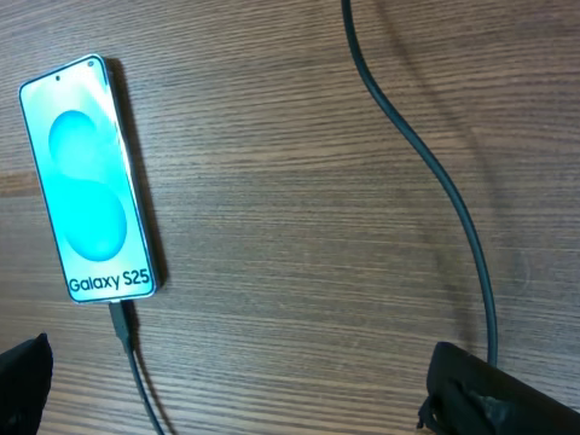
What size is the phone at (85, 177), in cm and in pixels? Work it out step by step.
Physical size ≈ 14.5 cm
Opposite edges: (61, 67), (113, 298)
Apparent size = √((113 - 61)² + (298 - 67)²) = 237 px
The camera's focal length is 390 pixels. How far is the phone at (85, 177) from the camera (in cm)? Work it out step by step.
Distance = focal length · physical size / apparent size = 390 · 14.5 / 237 = 23.9 cm
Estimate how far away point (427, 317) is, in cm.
19.6
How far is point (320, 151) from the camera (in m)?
0.202
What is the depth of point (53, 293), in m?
0.272
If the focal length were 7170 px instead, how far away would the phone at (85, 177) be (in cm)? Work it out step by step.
Distance = focal length · physical size / apparent size = 7170 · 14.5 / 237 = 438.7 cm
